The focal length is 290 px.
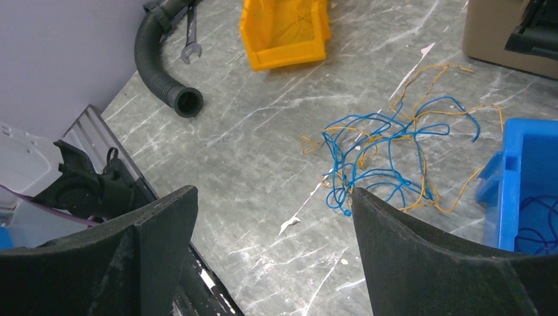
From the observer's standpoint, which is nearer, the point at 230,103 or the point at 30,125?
the point at 230,103

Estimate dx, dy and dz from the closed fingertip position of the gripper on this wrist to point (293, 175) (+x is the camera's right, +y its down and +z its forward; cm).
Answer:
(1.8, 0.7, 24.7)

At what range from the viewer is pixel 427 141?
0.343m

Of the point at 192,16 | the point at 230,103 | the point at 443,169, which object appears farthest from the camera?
the point at 192,16

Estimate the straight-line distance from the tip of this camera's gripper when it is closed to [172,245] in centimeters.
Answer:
5.5

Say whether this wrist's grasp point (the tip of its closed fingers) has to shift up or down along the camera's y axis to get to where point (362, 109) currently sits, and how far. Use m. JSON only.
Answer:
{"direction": "up", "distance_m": 0.083}

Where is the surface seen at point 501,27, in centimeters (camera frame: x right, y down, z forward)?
(21.7, -12.8, 28.1)

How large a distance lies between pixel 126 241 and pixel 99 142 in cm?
61.5

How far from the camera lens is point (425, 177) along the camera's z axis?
0.330m

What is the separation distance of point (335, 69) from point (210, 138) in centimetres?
22.9

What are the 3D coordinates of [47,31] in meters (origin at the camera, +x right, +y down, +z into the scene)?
(-0.443, -0.235, 0.529)

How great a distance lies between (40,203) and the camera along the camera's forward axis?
1.204 feet

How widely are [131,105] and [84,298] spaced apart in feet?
2.007

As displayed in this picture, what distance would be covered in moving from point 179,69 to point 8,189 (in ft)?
1.115

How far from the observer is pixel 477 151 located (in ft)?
1.043

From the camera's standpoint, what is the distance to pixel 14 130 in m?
0.334

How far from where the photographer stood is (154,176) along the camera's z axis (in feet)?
1.646

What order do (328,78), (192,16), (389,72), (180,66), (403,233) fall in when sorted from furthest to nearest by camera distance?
(192,16) > (180,66) > (328,78) > (389,72) > (403,233)

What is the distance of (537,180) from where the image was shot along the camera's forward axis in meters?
0.268

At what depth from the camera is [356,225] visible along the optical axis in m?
0.138

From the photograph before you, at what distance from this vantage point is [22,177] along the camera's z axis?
0.338m

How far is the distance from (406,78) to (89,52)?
62.1 cm

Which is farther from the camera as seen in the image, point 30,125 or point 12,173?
point 30,125

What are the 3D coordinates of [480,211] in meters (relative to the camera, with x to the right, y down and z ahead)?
(0.207, 0.058, 0.298)

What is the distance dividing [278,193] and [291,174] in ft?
0.105

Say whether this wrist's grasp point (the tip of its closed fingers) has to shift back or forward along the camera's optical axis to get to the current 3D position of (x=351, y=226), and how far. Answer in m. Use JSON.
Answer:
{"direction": "forward", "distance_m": 0.195}

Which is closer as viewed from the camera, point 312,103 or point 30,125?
point 312,103
